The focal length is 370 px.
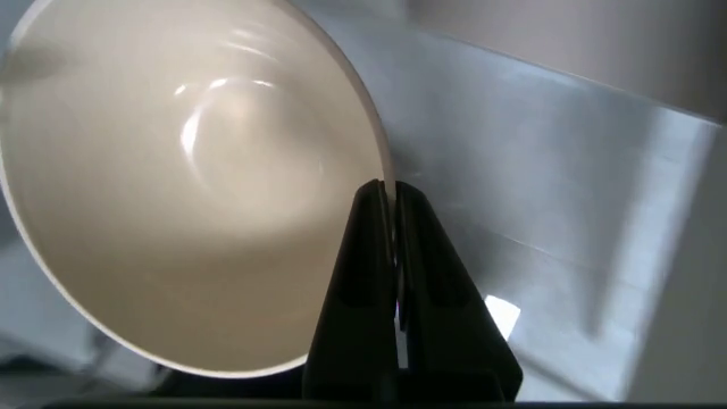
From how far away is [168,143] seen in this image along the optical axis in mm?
171

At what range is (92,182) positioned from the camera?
0.525ft

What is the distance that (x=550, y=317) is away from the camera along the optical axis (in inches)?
24.12

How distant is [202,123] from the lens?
170mm

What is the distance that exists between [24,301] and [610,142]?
94.7 centimetres

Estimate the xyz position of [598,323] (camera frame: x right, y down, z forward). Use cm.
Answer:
(38.5, 19.4, 59.7)

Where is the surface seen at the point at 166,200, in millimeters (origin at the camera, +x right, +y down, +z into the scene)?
(-92, -1, 175)

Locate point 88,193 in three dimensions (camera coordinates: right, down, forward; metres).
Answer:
(-0.118, -0.004, 0.160)

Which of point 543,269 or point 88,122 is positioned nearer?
point 88,122

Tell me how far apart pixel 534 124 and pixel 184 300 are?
1.800 feet

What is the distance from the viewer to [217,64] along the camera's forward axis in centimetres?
15.5

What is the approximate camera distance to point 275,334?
6.03 inches

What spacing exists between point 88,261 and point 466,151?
20.83 inches

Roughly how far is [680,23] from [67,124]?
530 millimetres

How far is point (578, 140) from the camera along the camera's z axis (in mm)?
553

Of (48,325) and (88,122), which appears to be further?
(48,325)

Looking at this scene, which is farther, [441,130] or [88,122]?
[441,130]

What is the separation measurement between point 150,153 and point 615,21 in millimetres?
463

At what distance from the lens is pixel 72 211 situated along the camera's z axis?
0.511 ft

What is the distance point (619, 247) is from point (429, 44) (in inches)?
16.88

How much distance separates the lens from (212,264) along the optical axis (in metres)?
0.176
